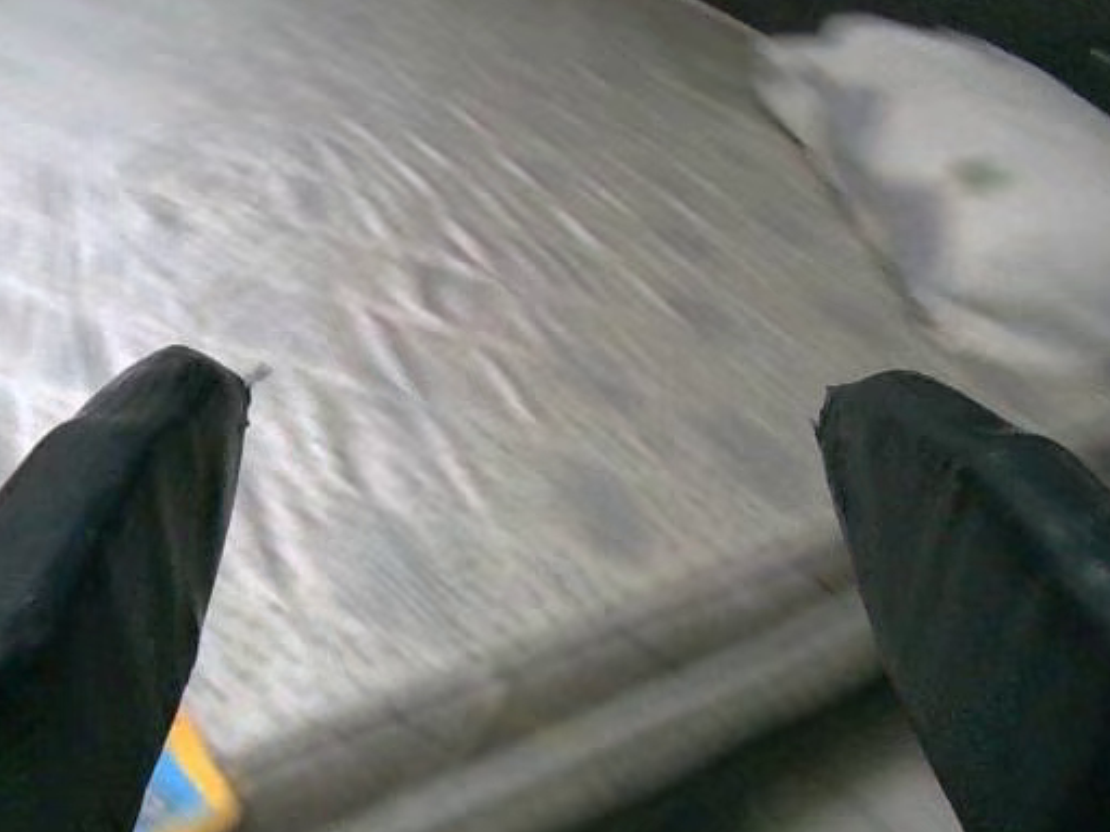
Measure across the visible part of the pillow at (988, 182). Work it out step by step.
Real size ≈ 26.8 cm
Endpoints: (886, 259), (1091, 106)
Size in the image = √((1091 - 886)² + (259 - 106)²) = 256 px
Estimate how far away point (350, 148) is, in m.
0.972
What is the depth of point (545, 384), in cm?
69.5
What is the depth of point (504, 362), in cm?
71.1
